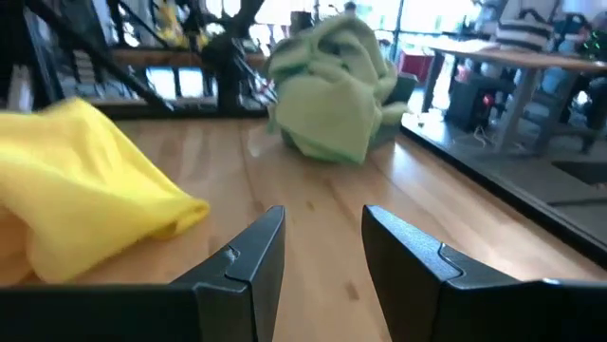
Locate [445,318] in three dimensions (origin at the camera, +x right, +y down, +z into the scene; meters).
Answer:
(0.028, 0.029, 0.059)

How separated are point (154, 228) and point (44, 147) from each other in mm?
125

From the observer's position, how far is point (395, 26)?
15.096 feet

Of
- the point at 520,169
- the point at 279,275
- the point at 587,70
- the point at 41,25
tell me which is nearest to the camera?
the point at 279,275

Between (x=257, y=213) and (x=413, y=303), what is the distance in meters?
0.32

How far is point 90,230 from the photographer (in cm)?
24.1

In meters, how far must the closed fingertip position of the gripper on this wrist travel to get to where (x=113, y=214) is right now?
0.22

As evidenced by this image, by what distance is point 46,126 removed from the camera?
11.65 inches

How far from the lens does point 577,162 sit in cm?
296.9

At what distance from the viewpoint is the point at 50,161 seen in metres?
0.27

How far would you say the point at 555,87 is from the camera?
297.4 cm

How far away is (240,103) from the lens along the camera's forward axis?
0.71 metres

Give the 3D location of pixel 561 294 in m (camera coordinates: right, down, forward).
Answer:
(0.031, 0.015, 0.036)

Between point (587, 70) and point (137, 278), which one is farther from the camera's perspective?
point (587, 70)

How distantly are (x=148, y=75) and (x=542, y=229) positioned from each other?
6.381 feet

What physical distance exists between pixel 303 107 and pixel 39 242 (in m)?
0.34

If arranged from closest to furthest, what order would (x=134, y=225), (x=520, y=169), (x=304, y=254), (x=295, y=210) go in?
(x=134, y=225) < (x=304, y=254) < (x=295, y=210) < (x=520, y=169)

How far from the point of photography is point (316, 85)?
44.8 cm

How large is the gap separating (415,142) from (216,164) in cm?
40.0

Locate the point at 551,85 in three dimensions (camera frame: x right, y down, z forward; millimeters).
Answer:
(2444, -830, 2994)

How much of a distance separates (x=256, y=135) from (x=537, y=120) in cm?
355.7

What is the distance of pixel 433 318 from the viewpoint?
63 millimetres

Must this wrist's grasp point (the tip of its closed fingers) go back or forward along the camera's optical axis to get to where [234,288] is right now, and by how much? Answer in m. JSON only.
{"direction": "back", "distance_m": 0.055}

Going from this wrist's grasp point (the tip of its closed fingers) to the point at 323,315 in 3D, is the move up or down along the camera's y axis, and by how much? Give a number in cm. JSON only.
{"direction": "down", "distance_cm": 10.3}

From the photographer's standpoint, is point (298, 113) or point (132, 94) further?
point (132, 94)

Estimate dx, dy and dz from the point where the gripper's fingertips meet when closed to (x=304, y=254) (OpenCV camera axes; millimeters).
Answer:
(-9, 69, 210)
